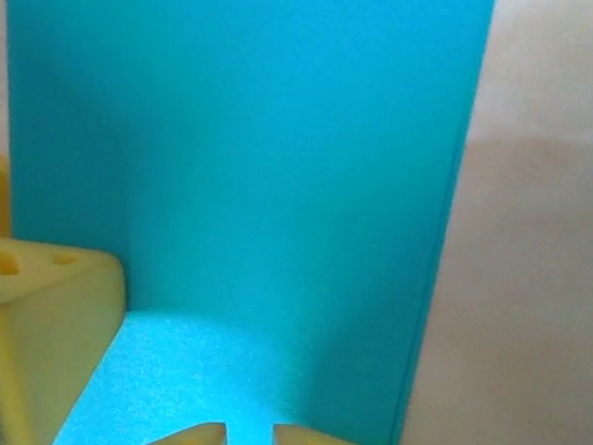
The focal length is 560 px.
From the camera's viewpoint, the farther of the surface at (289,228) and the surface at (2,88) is the surface at (2,88).
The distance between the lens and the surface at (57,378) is 87mm.
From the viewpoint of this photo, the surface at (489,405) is 78mm away.
